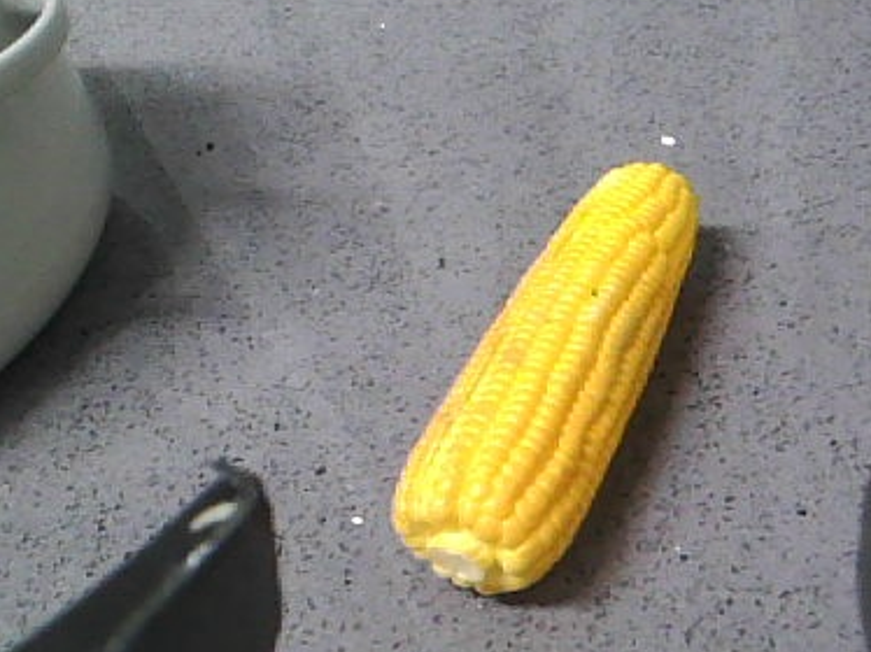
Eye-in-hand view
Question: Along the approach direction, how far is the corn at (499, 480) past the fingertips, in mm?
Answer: Along the gripper's pointing direction, the corn at (499, 480) lies ahead of the fingertips by 155mm.

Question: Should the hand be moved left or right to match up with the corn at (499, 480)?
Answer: The lateral correction needed for the corn at (499, 480) is to the left.

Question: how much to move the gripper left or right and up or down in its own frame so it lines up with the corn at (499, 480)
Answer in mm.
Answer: In the gripper frame, pointing the fingers straight at the corn at (499, 480) calls for a shift of 15mm left and 91mm down.

